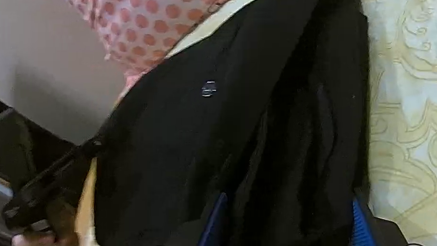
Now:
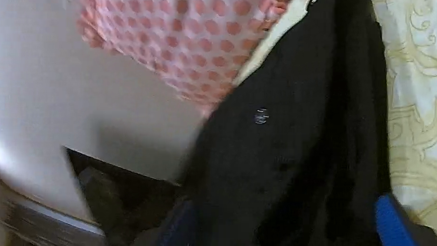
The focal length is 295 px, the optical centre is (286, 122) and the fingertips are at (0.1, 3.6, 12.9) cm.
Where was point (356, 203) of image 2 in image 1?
[330, 194]
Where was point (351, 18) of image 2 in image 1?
[335, 7]
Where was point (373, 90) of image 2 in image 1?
[361, 82]
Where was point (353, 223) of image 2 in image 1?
[318, 215]
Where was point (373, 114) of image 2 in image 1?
[360, 103]
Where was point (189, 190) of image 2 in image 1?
[104, 157]
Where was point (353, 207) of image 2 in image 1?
[329, 198]
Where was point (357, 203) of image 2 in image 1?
[332, 195]
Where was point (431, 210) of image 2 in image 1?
[417, 209]
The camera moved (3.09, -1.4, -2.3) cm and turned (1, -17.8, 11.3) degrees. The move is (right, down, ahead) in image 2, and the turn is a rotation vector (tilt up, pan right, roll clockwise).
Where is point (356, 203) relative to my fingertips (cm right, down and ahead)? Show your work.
Match in image 1: (330, 194)
Lens distortion: small
Without the rotation = (330, 194) rotated by (-1, 17.8, -11.3) degrees = (448, 187)
Shift in x = 448 − 356 = 92 px
Pixels from centre = 448 − 286 = 162 px
Depth = (focal length × move right − pixels from centre × move ahead) ÷ shift = (295 × 3.09 − 162 × (-2.3)) ÷ 92 = (911.55 − (-372.6)) ÷ 92 = 1284.15 ÷ 92 = 14.0 cm
Right of the camera ≈ 3.5 cm
Down from the camera ≈ 4.0 cm
From the fingertips = (right, down, depth) − fingertips = (3.5, 4.0, 14.0) − (0.1, 3.6, 12.9) = (3.4, 0.4, 1.1) cm
If I closed now, would that point be between the fingertips? maybe
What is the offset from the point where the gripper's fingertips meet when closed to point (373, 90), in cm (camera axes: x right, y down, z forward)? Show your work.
Match in image 1: (361, 82)
Lens distortion: small
Without the rotation = (361, 82) rotated by (-1, 17.8, -11.3) degrees = (459, 56)
Shift in x = 459 − 373 = 86 px
Pixels from centre = 459 − 286 = 173 px
Depth = (focal length × move right − pixels from centre × move ahead) ÷ shift = (295 × 3.09 − 173 × (-2.3)) ÷ 86 = (911.55 − (-397.9)) ÷ 86 = 1309.45 ÷ 86 = 15.2 cm
Right of the camera = (x − centre x) × depth ÷ focal length = (373 − 286) × 15.2 ÷ 295 = 4.5 cm
Down from the camera = (y − centre y) × depth ÷ focal length = (90 − 122) × 15.2 ÷ 295 = -1.6 cm
From the fingertips = (right, down, depth) − fingertips = (4.5, -1.6, 15.2) − (0.1, 3.6, 12.9) = (4.4, -5.2, 2.3) cm
If I closed now, would that point be between the fingertips? no
